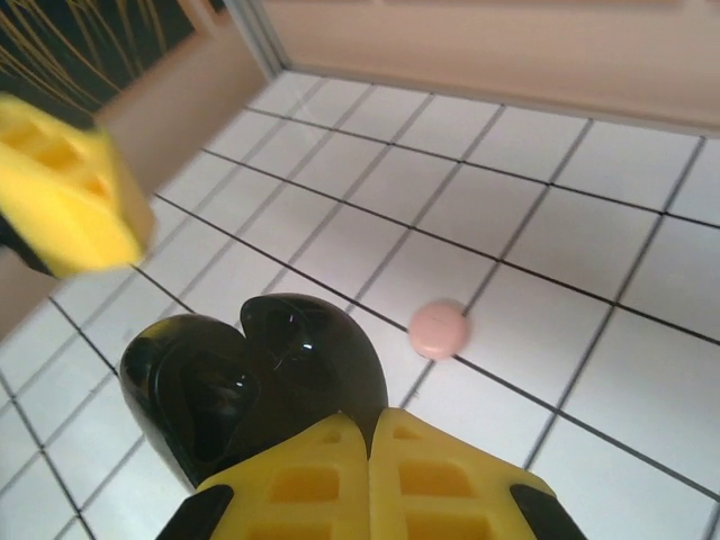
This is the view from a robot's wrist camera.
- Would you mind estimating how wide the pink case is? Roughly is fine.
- Approx. 5 centimeters
